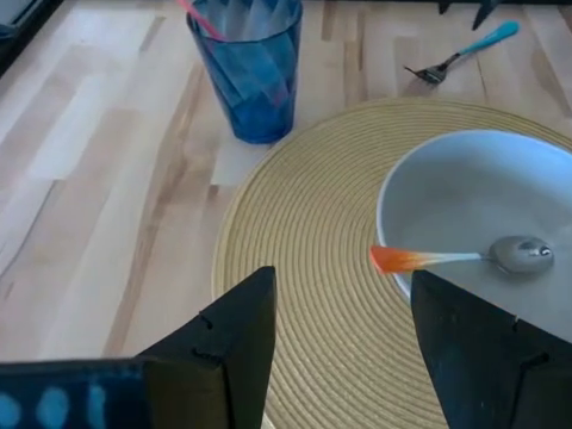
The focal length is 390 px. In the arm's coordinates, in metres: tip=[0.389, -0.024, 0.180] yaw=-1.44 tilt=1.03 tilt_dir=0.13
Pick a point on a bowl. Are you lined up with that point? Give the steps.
Bowl: at (485, 185)
Where the gripper would land if it went straight down: (329, 418)
Offset right in the picture: about 0.127 m
Offset up in the picture: about 0.161 m
Picture right, in the arm's axes = (cos(yaw), sin(yaw)) = (cos(-1.44), sin(-1.44)) = (0.130, -0.991)
Picture up, in the arm's axes = (-sin(yaw), cos(yaw)) = (0.991, 0.130)
Move = offset right * picture right + offset up * picture up = 0.127 * (0.130, -0.991) + 0.161 * (0.991, 0.130) = (0.176, -0.105) m
New position = tip + move = (0.389, -0.024) + (0.176, -0.105) = (0.565, -0.129) m
Distance to move = sqrt(0.176^2 + (-0.105)^2) = 0.205 m
Lined up (within 0.02 m)? 0.205 >= 0.02, so no
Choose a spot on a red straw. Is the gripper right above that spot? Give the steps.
Red straw: at (210, 28)
Where the gripper would land if it went straight down: (329, 418)
Offset right in the picture: about -0.093 m
Offset up in the picture: about 0.255 m
Picture right, in the arm's axes = (cos(yaw), sin(yaw)) = (cos(-1.44), sin(-1.44)) = (0.130, -0.991)
Picture up, in the arm's axes = (-sin(yaw), cos(yaw)) = (0.991, 0.130)
Move = offset right * picture right + offset up * picture up = -0.093 * (0.130, -0.991) + 0.255 * (0.991, 0.130) = (0.241, 0.125) m
New position = tip + move = (0.389, -0.024) + (0.241, 0.125) = (0.630, 0.101) m
Distance to move = sqrt(0.241^2 + 0.125^2) = 0.271 m
Lined up (within 0.02 m)? 0.271 >= 0.02, so no
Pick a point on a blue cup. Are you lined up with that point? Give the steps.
Blue cup: at (250, 63)
Where the gripper would land if it went straight down: (329, 418)
Offset right in the picture: about -0.059 m
Offset up in the picture: about 0.221 m
Picture right, in the arm's axes = (cos(yaw), sin(yaw)) = (cos(-1.44), sin(-1.44)) = (0.130, -0.991)
Picture up, in the arm's axes = (-sin(yaw), cos(yaw)) = (0.991, 0.130)
Move = offset right * picture right + offset up * picture up = -0.059 * (0.130, -0.991) + 0.221 * (0.991, 0.130) = (0.211, 0.087) m
New position = tip + move = (0.389, -0.024) + (0.211, 0.087) = (0.600, 0.063) m
Distance to move = sqrt(0.211^2 + 0.087^2) = 0.228 m
Lined up (within 0.02 m)? 0.228 >= 0.02, so no
